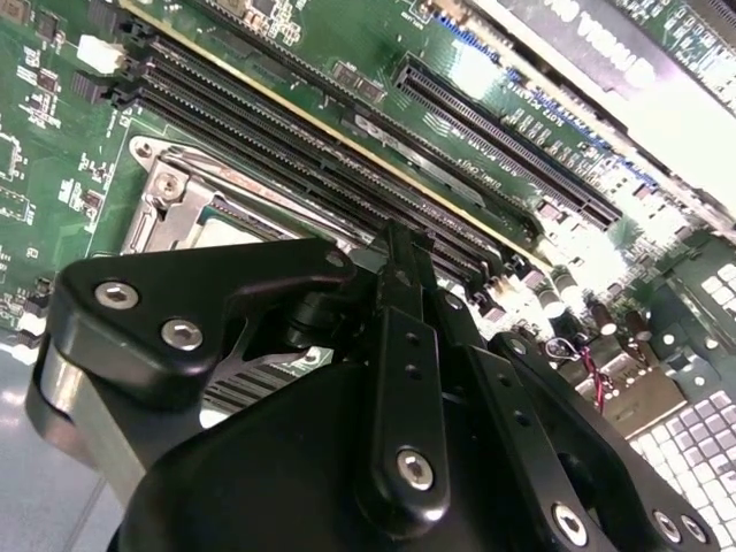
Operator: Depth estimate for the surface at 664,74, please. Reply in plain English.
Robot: The surface at 664,74 lies at roughly 7.2 cm from the camera.
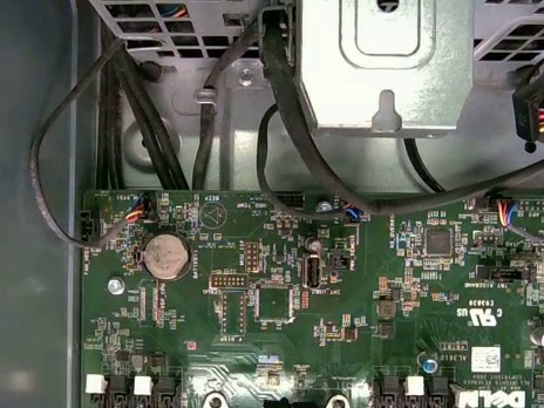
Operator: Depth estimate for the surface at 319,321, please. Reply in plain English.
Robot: The surface at 319,321 lies at roughly 20.7 cm from the camera.
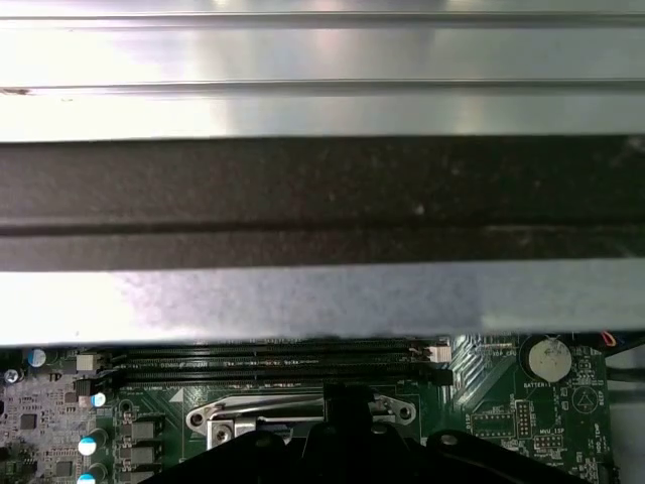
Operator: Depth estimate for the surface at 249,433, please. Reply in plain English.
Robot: The surface at 249,433 lies at roughly 10.7 cm from the camera.
